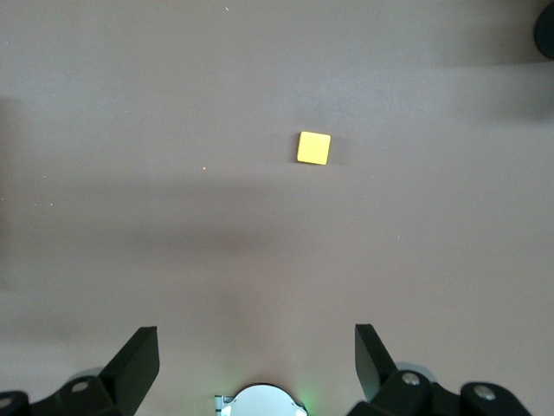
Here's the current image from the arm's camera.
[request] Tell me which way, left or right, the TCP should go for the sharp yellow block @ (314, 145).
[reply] Right
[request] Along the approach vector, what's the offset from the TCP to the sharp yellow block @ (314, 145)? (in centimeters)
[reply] Approx. 41.5 cm
